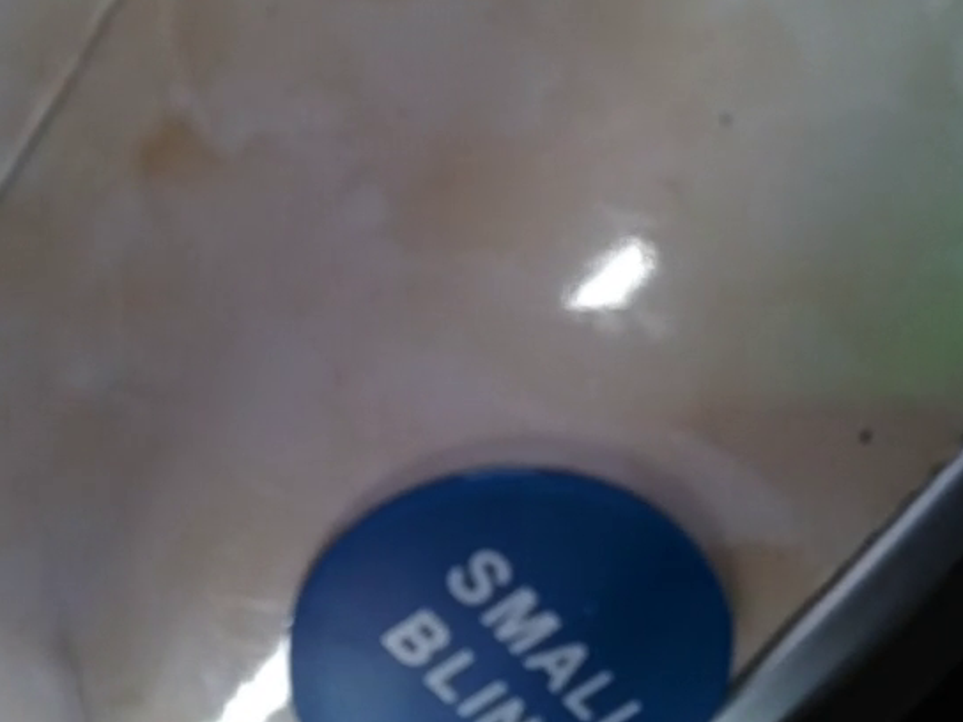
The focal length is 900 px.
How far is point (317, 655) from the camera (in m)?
0.094
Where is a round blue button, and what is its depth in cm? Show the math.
Position in the image: (512, 627)
Edges: (292, 628), (730, 628)
Apparent span = 730 − 292 = 438 px
Actual span ≈ 4.7 cm
Depth = focal length × actual span ÷ apparent span = 900 × 4.7 ÷ 438 = 9.7 cm
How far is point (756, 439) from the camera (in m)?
0.089
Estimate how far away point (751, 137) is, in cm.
7.9
